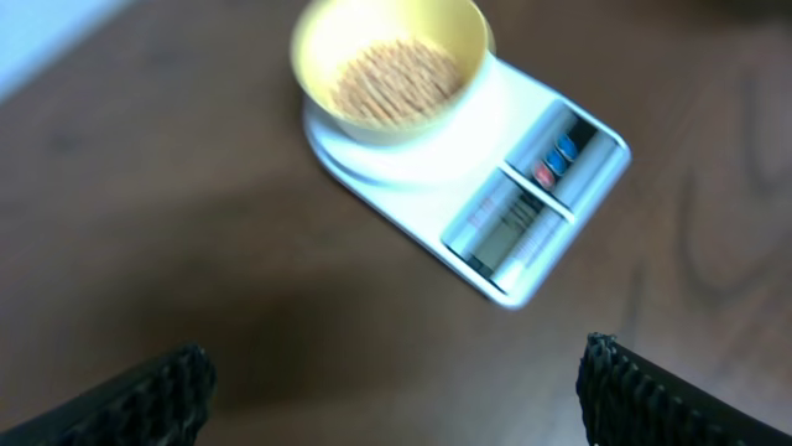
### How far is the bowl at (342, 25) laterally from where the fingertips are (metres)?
left by 0.04 m

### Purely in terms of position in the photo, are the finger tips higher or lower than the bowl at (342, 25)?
lower

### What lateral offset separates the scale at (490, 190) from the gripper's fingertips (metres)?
right by 0.06 m

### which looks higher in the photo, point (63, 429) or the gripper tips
the gripper tips

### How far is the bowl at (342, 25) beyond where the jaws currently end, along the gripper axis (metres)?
0.23 m

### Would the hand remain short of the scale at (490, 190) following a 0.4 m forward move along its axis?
no

